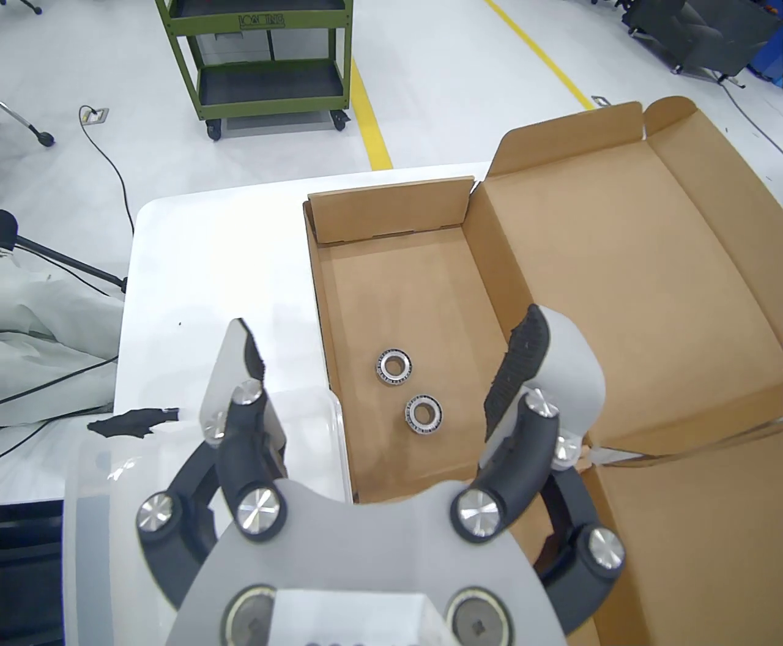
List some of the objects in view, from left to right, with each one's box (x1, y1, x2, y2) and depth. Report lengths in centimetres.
clear plastic bin: [62, 388, 352, 646]; 22.3 cm
green utility cart: [155, 0, 353, 141]; 123.6 cm
brown cardboard box: [305, 97, 783, 646]; 29.1 cm
metal roller bearing: [376, 349, 412, 385]; 30.3 cm
metal roller bearing: [405, 395, 443, 435]; 28.4 cm

